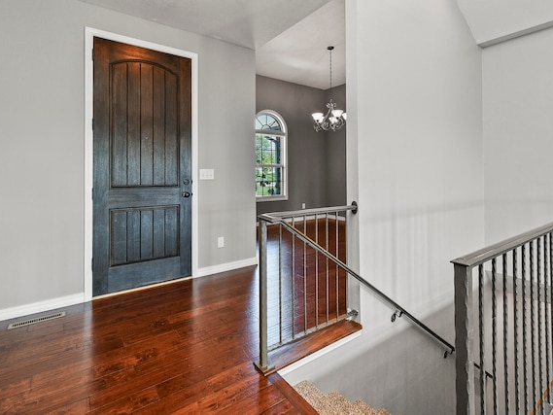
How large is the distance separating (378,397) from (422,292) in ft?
3.57

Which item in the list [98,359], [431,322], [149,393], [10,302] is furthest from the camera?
[431,322]

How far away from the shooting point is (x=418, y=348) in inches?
119

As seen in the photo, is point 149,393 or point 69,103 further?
point 69,103

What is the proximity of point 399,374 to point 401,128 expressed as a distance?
2.22 meters

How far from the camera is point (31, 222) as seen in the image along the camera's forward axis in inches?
103

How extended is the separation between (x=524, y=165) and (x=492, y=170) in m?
0.34

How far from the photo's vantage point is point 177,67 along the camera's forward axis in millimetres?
3270

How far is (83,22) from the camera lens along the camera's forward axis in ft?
9.15

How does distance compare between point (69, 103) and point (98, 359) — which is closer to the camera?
point (98, 359)

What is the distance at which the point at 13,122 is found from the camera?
2.52 metres

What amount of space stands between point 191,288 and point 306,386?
62.6 inches

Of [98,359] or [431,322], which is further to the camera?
[431,322]

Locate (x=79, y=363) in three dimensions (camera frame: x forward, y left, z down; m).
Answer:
(1.96, 1.20, 0.95)

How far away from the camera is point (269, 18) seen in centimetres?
307

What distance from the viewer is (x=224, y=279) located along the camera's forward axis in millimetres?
3430

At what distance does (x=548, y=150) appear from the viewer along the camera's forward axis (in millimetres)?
3575

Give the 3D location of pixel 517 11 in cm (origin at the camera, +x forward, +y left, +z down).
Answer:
(343, -265, -215)

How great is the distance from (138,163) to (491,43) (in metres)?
4.40

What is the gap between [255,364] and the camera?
6.28ft

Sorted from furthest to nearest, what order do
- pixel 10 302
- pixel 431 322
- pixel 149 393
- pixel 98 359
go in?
pixel 431 322 > pixel 10 302 > pixel 98 359 > pixel 149 393

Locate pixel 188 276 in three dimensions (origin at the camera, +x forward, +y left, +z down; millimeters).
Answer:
(3449, 954, 746)

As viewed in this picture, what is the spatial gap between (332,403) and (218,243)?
7.05 feet
